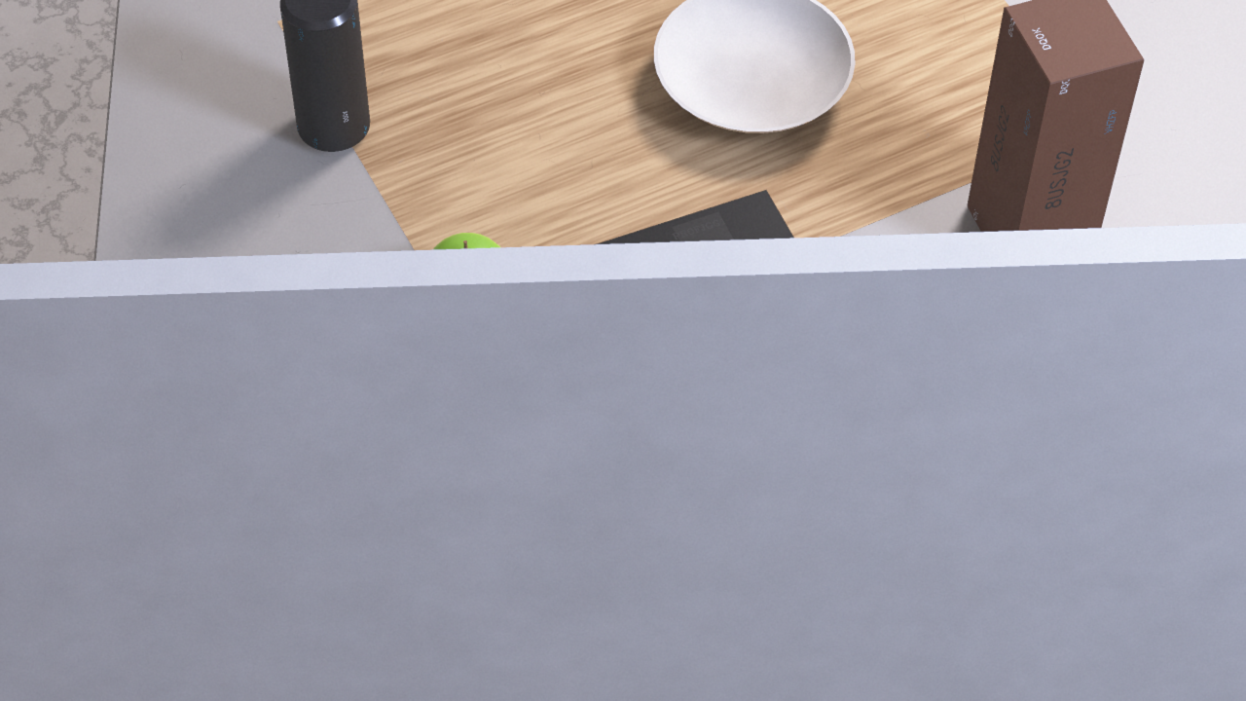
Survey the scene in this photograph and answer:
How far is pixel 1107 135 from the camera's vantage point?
1685mm

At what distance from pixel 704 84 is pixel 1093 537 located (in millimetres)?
653

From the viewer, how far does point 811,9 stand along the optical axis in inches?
74.78

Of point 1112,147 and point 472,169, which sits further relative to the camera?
point 472,169

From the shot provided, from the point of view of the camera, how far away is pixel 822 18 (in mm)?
1895

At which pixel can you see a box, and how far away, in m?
[1053, 117], 1.648 m

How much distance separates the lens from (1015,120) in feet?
5.544

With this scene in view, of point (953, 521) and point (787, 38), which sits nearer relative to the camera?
point (953, 521)

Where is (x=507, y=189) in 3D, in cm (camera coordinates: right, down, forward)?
(-8.2, -11.5, 182.7)

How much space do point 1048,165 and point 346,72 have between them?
0.487 m

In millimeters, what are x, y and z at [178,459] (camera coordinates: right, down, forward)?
(-213, 52, 1228)

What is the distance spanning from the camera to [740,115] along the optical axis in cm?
186.5

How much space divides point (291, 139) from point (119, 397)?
0.690 meters

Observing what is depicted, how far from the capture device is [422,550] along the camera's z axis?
1.306m

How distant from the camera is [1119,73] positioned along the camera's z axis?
1.635 meters

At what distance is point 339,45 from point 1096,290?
74.9cm

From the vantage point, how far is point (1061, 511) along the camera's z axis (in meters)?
1.306

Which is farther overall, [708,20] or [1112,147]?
[708,20]
